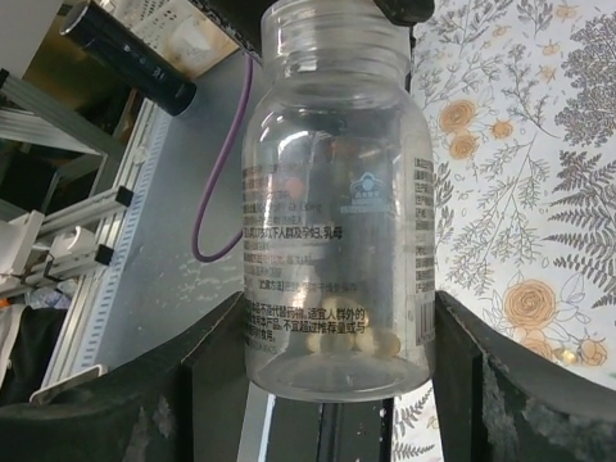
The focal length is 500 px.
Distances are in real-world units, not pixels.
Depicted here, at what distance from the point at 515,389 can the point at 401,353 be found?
4.1cm

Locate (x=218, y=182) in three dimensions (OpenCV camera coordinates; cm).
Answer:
(-12.3, -6.7, 71.5)

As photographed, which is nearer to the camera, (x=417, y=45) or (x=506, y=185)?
(x=506, y=185)

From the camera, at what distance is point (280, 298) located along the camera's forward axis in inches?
4.51

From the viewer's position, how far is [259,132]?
0.121 meters

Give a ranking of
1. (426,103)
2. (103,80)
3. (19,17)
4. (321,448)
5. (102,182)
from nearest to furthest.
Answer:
(321,448), (426,103), (19,17), (102,182), (103,80)

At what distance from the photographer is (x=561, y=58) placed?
45.5 cm

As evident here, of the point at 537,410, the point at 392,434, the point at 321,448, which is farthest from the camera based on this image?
the point at 321,448

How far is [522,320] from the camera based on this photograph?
37.2cm

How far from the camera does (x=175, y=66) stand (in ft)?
2.929

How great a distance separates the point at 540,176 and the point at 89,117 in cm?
329.0

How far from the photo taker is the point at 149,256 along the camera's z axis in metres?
0.740

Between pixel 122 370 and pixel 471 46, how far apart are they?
53.8 centimetres

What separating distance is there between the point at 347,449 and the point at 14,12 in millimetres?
2504

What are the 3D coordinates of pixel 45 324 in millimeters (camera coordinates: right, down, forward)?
(-482, 172, 954)

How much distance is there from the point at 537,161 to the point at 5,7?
248.6 cm

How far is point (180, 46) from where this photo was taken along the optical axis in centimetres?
86.7

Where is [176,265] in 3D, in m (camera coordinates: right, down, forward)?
(-0.175, 0.046, 0.687)

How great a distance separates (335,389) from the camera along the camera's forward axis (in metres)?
0.111

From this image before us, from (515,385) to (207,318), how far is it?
0.069 meters

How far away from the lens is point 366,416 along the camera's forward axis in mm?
416

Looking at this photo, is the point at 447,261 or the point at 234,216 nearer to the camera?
the point at 447,261

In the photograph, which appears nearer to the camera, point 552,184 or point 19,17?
point 552,184
